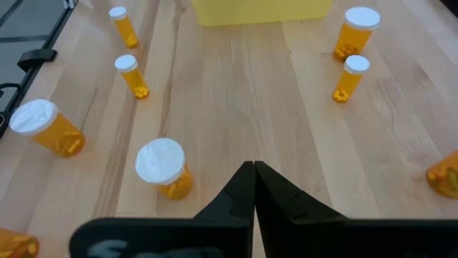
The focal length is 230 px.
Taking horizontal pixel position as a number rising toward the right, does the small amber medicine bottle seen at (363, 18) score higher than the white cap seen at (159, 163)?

yes

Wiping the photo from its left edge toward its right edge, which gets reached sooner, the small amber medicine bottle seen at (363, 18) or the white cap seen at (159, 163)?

the white cap

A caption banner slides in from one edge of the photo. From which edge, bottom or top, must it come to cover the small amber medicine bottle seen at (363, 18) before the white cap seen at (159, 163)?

top

